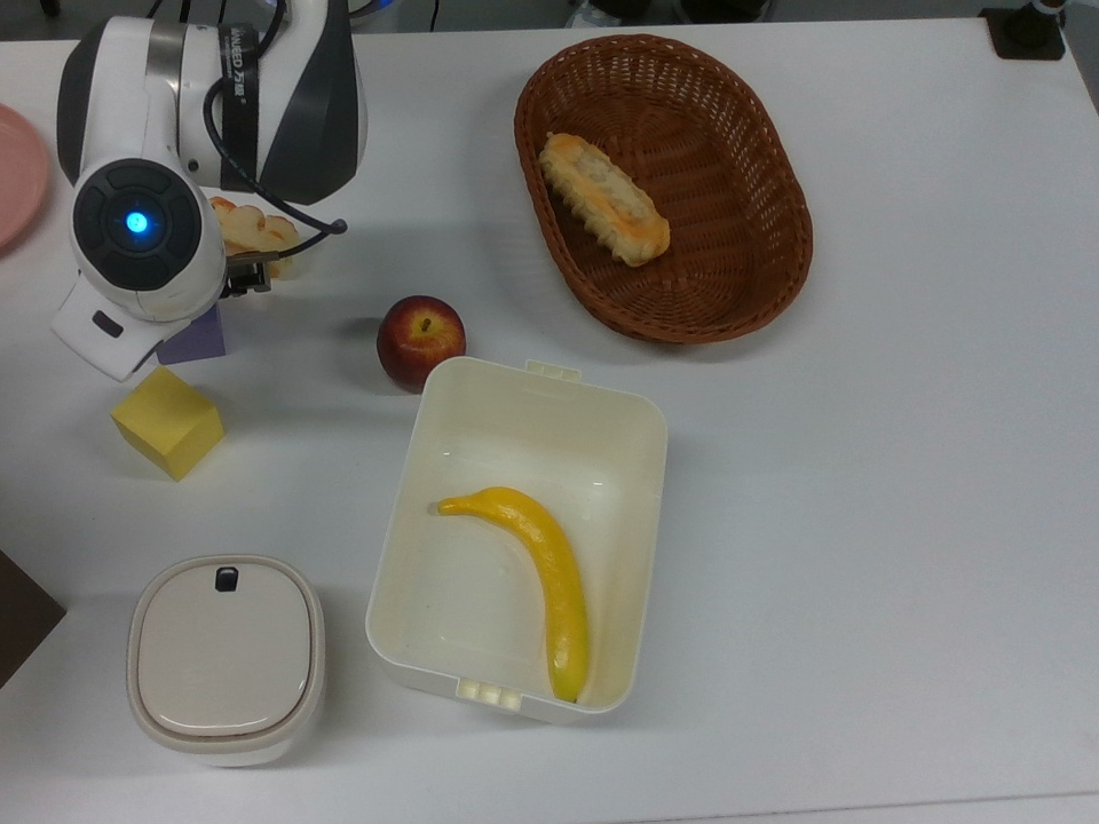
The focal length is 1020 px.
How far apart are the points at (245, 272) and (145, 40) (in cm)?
24.3
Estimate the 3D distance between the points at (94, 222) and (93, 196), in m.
0.014
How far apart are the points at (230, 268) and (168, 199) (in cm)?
25.2
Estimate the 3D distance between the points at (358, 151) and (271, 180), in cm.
5.7
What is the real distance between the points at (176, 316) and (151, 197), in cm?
14.0
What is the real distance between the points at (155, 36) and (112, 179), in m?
0.103
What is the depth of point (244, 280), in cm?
82.5
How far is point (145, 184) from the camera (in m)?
0.557
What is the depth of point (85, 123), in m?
0.593
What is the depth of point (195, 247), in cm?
57.0
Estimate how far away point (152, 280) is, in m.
0.571
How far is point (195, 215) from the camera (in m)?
0.566
